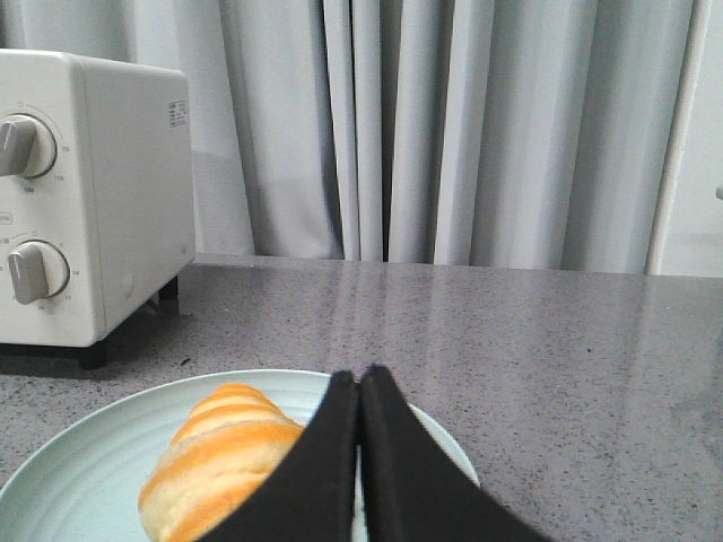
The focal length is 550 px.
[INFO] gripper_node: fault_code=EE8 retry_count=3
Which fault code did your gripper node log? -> EE8
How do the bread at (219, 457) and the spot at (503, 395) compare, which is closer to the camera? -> the bread at (219, 457)
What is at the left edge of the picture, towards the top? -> It is a white appliance with two knobs, which looks like a toaster oven.
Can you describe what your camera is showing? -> A bread roll sits on a pale green plate on a grey speckled surface, with a white appliance with knobs to the left, pale grey curtains behind, and your dark gripper fingers at the bottom.
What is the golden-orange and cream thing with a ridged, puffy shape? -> A bread roll, like a croissant
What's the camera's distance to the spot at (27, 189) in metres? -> 0.325 m
